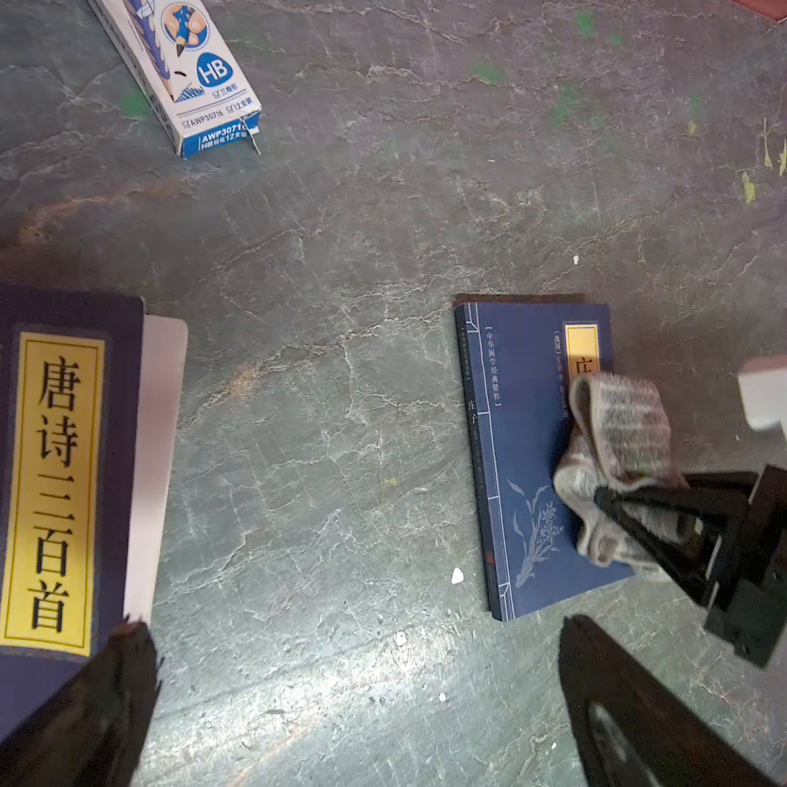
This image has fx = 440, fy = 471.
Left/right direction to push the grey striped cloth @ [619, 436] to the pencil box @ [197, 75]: left.
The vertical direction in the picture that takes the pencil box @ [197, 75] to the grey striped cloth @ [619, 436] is down.
